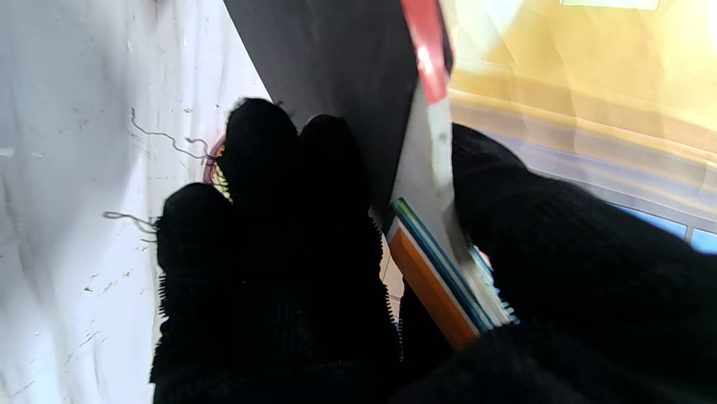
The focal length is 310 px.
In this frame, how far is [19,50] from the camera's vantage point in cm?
13.7

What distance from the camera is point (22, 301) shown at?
0.168 m

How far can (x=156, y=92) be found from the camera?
0.731ft

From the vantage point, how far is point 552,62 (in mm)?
530

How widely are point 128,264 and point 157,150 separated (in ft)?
0.306

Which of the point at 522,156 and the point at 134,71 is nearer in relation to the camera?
the point at 134,71

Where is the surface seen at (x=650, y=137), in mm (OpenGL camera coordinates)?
(485, 106, -498)

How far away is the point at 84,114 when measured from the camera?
175mm

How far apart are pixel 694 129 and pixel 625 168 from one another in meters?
0.125

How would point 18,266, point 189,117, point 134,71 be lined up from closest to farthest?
point 18,266 → point 134,71 → point 189,117

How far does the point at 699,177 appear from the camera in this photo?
486mm

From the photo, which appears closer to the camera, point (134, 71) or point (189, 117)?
point (134, 71)

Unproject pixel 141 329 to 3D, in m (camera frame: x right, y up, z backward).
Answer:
(-0.197, -0.117, -0.278)

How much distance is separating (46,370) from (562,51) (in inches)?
29.55

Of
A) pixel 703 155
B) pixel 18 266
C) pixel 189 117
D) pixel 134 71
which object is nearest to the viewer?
pixel 18 266

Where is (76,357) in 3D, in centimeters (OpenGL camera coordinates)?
(-20.0, -11.1, -21.5)

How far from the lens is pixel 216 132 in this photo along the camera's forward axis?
312mm

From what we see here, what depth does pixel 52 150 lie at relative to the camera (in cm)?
16.4

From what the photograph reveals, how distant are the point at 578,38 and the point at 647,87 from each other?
0.139 meters

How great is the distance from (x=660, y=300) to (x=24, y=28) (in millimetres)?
237

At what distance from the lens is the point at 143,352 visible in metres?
0.289

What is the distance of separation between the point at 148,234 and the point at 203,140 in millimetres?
98

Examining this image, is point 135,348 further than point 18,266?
Yes
